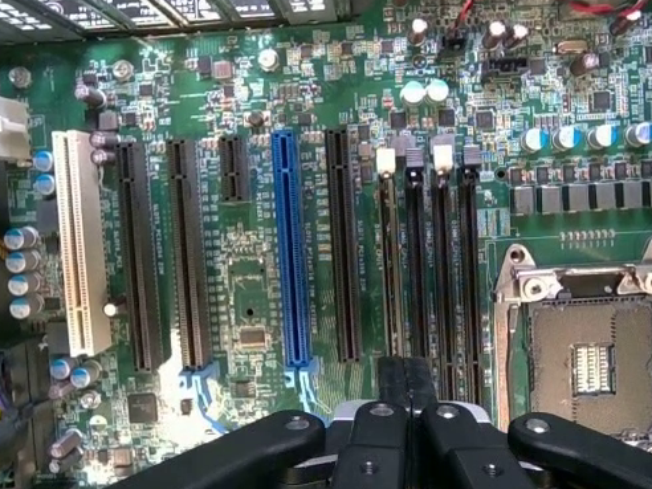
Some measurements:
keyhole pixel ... Not in frame.
